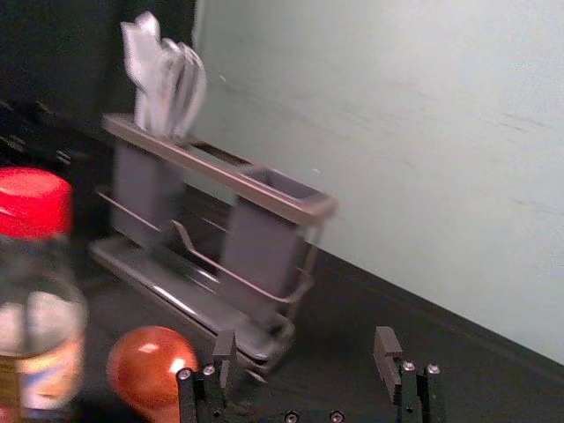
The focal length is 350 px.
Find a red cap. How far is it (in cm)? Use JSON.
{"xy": [33, 196], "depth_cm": 14.7}
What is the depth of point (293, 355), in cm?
33.9
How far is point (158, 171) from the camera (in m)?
0.328
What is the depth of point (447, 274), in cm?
77.4
